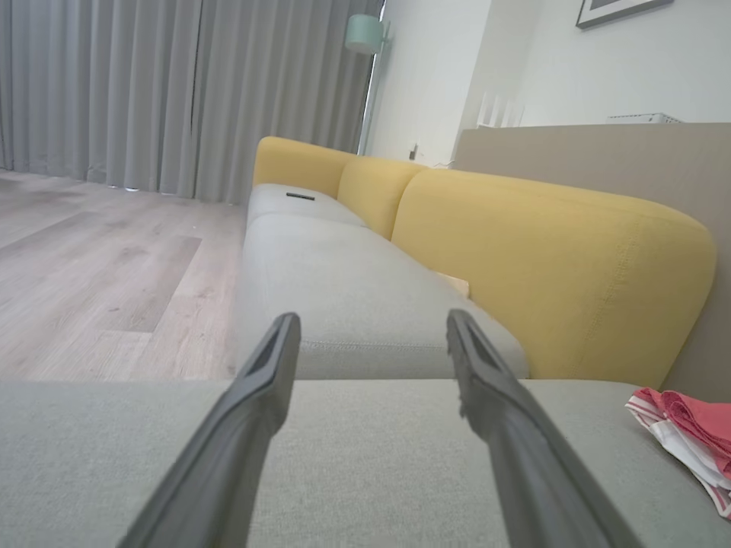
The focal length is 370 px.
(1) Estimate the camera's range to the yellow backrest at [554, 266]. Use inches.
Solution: 31.7 inches.
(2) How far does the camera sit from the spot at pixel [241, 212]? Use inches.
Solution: 127.8 inches.
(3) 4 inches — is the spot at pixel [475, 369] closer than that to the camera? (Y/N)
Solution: Y.
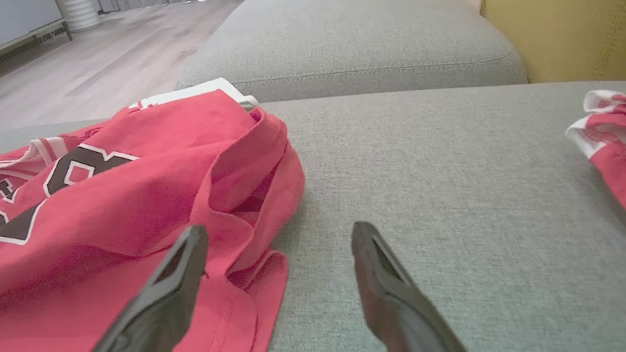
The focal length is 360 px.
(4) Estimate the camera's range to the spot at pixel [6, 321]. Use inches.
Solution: 5.9 inches.
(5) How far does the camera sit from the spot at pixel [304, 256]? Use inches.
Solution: 7.0 inches.
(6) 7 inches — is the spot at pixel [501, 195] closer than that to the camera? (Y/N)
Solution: N.
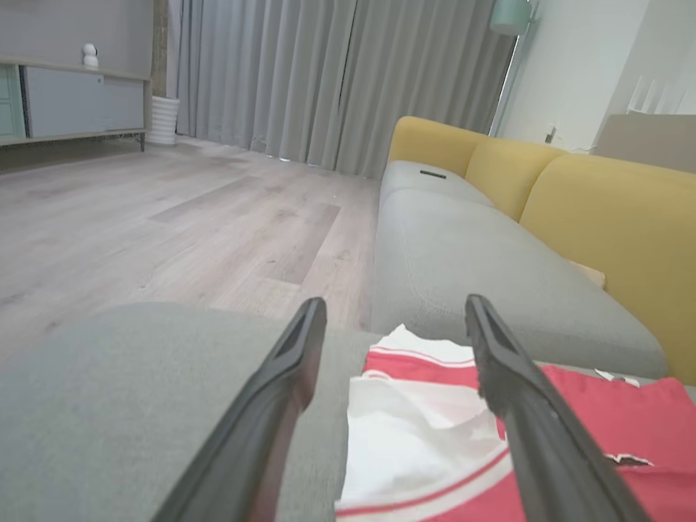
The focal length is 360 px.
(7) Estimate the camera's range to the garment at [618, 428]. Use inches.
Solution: 12.5 inches.
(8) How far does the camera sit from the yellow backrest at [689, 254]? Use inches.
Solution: 26.1 inches.
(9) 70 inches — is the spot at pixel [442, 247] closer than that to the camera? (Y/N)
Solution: Y.
